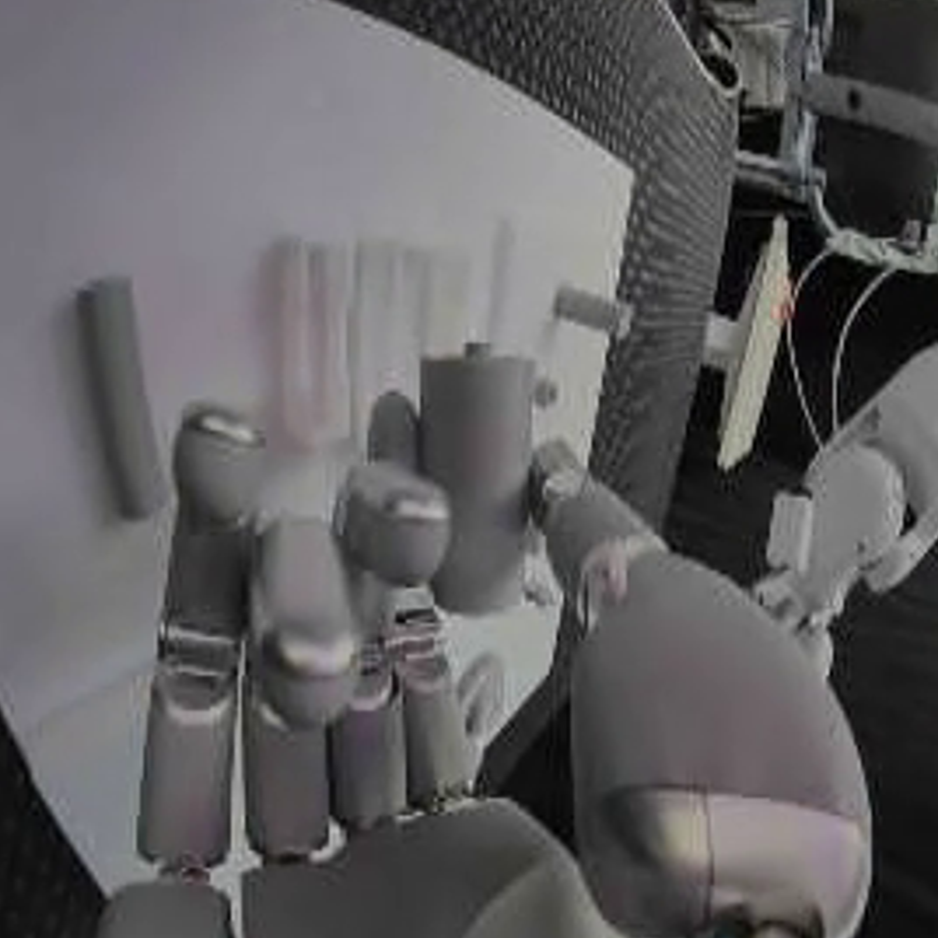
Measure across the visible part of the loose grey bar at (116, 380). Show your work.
Physical span ~ 5.3 cm
Edge pixels: (100, 282), (141, 520)
Span in pixels = sqrt((141 - 100)**2 + (520 - 282)**2) = 242 px
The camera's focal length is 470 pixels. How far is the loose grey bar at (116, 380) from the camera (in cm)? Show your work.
Depth = focal length * physical span / span in pixels = 470 * 5.3 / 242 = 10.3 cm
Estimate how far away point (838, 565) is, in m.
0.294
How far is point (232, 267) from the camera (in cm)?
12.1
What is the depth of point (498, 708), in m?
0.395
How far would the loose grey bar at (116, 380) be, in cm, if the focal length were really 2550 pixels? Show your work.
Depth = focal length * physical span / span in pixels = 2550 * 5.3 / 242 = 55.8 cm
